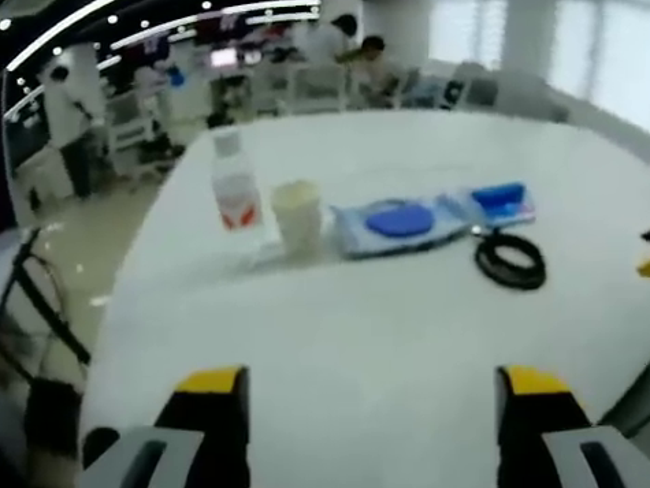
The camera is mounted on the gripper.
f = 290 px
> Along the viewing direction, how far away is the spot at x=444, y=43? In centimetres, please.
about 322.4 centimetres
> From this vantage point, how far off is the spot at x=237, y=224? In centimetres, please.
about 33.9 centimetres
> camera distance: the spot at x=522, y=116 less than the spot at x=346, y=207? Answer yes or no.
no
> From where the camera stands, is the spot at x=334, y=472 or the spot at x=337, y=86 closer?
the spot at x=334, y=472
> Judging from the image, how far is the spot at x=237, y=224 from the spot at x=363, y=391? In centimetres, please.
about 23.2 centimetres
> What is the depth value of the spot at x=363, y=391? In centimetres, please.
about 23.5 centimetres
